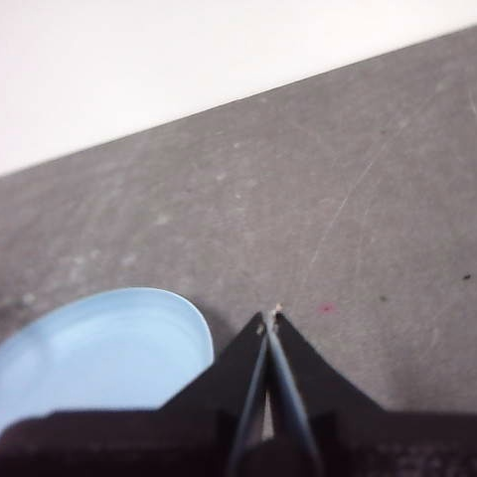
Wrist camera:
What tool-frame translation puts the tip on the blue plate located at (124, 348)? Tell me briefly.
Should be 103 millimetres to the left, 120 millimetres down and 158 millimetres forward.
